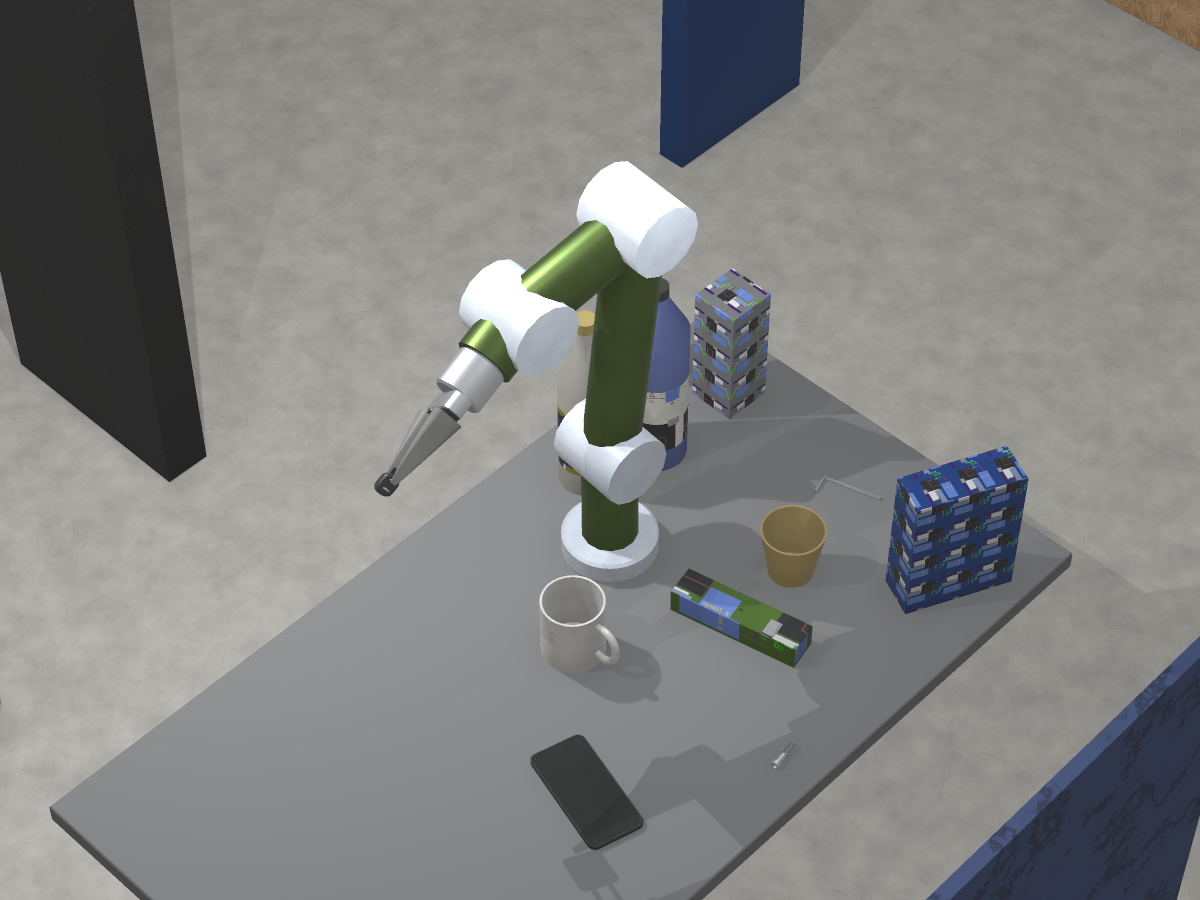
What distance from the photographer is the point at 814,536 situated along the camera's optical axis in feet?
11.871

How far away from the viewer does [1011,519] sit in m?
3.526

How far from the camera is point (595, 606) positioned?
3.533 meters

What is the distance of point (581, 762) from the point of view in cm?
342.1

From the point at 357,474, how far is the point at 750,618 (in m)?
1.289

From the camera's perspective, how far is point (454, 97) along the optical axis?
5323 millimetres

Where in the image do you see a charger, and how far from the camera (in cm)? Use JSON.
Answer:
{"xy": [385, 485], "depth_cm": 323.5}

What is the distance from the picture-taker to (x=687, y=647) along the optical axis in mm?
3554

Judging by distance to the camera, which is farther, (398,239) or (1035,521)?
(398,239)

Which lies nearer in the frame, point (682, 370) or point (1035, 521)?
point (682, 370)

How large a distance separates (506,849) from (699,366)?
799 millimetres

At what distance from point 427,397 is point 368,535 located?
0.327 m

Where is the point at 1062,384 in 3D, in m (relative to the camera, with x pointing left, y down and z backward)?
(-0.806, -0.114, -4.801)

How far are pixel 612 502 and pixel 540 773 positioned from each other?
1.218 ft

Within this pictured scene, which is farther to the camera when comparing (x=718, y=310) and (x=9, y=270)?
(x=9, y=270)

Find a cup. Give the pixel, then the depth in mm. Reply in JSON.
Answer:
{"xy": [792, 544], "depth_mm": 3649}

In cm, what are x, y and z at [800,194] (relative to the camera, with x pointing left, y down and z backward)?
(-37.4, -47.6, -513.3)

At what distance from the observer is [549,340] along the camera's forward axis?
3.269 meters

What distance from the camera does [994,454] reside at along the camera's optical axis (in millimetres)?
3504
